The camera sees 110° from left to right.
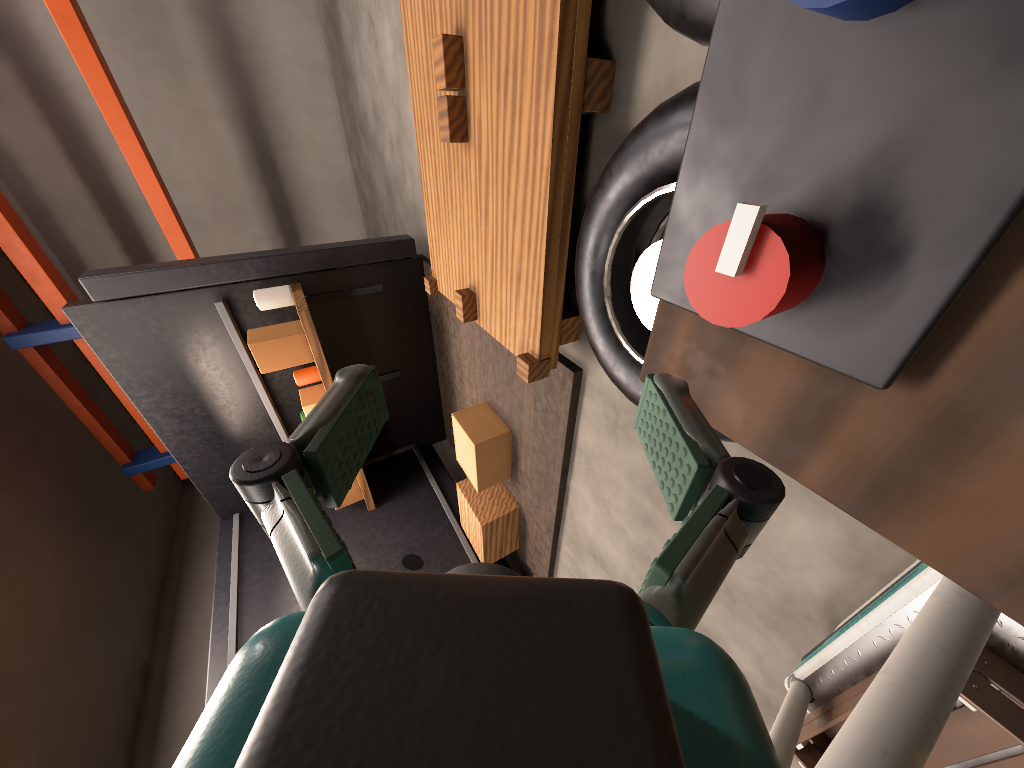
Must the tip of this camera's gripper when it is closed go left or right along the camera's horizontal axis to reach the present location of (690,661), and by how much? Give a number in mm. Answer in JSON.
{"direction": "right", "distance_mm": 24}

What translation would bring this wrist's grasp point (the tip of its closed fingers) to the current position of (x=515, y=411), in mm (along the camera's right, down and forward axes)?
(24, 180, 2268)

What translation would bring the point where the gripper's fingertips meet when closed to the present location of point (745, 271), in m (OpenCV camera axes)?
(0.112, -0.058, 0.035)

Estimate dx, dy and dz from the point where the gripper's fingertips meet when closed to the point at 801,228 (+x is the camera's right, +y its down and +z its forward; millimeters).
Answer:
(134, -76, 29)

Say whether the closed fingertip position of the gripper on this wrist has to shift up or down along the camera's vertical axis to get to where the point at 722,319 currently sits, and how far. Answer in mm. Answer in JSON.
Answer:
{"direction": "up", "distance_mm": 38}

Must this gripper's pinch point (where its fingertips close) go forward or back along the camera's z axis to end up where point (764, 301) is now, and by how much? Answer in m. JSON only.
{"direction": "forward", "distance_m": 0.032}

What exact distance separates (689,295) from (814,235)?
57 millimetres

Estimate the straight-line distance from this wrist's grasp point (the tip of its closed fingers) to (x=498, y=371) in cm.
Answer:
232.2

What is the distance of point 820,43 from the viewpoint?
15.1cm

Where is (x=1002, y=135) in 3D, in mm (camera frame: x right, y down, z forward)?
(165, -83, 120)

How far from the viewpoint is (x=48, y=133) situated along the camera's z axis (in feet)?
11.447

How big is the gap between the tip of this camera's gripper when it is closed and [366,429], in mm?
52

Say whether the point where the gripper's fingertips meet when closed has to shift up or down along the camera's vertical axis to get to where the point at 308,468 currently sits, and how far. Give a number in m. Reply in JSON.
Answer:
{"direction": "down", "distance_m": 0.020}

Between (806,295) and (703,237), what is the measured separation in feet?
0.187

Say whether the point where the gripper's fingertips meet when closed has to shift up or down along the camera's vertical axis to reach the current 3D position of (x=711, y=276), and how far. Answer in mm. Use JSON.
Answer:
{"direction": "up", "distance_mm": 60}

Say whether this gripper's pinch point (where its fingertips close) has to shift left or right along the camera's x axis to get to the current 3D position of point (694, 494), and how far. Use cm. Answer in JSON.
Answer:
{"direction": "right", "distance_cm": 5.1}

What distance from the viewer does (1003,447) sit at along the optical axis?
14.7 centimetres

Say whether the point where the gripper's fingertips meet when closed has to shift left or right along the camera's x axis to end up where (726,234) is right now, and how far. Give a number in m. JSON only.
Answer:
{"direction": "right", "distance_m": 0.105}

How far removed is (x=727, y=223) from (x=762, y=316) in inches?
1.88

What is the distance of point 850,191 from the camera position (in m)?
0.156
